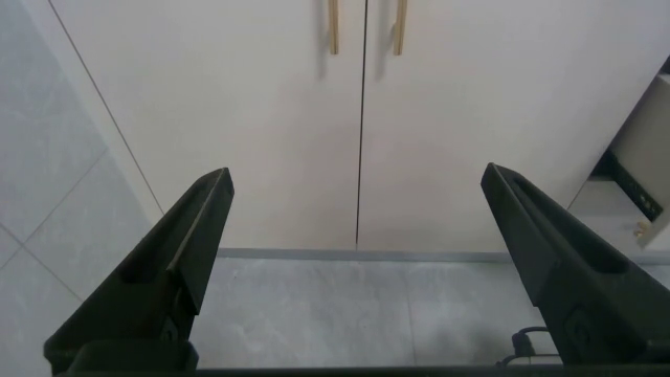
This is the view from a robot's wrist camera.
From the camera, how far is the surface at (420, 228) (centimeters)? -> Around 67.9 cm
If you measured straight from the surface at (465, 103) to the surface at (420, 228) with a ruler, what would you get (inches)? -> Around 11.1 in
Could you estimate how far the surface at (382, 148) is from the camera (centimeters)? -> Around 54.4 cm
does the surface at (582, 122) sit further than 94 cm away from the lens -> No
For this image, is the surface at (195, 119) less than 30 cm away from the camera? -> No
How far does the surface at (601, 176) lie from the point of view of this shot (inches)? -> Around 22.2 in
